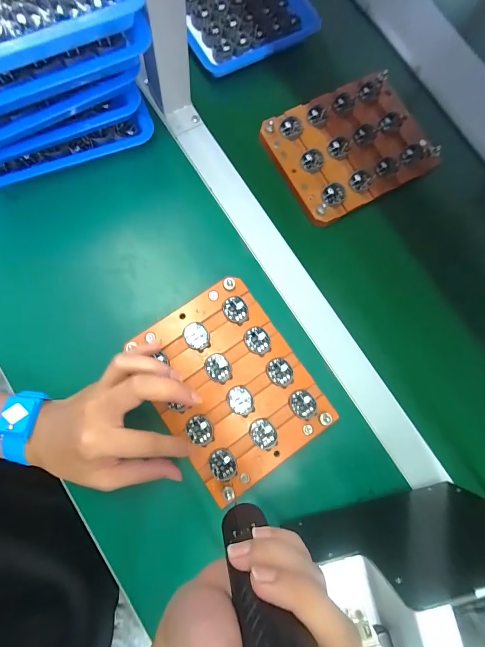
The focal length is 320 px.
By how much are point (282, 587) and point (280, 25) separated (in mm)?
598

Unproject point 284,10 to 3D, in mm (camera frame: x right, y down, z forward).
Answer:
(56, -420, 441)

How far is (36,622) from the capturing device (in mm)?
235

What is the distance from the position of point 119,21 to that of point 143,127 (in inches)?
4.75

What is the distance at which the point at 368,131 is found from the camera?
0.417m

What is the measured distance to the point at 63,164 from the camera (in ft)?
1.154

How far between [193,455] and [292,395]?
0.376 ft

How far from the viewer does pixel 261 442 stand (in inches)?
12.81

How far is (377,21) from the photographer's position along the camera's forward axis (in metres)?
0.478

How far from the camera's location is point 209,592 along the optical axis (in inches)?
7.45

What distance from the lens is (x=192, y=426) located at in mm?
320

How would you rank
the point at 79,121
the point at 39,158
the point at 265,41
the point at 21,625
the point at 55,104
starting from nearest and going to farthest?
1. the point at 21,625
2. the point at 55,104
3. the point at 79,121
4. the point at 39,158
5. the point at 265,41

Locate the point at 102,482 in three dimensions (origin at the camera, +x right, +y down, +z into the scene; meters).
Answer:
(-0.120, 0.136, 0.270)

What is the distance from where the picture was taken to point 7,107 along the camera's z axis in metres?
0.275

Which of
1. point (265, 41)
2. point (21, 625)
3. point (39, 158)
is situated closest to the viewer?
point (21, 625)

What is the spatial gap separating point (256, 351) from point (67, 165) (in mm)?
292

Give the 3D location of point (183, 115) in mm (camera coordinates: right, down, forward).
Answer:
(-73, -254, 394)

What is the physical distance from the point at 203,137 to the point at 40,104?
180mm

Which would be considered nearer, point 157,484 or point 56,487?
point 56,487

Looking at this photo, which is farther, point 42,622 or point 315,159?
point 315,159

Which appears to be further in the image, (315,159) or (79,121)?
(315,159)

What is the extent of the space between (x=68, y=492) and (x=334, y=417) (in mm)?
278

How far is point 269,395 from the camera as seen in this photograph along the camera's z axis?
334 mm
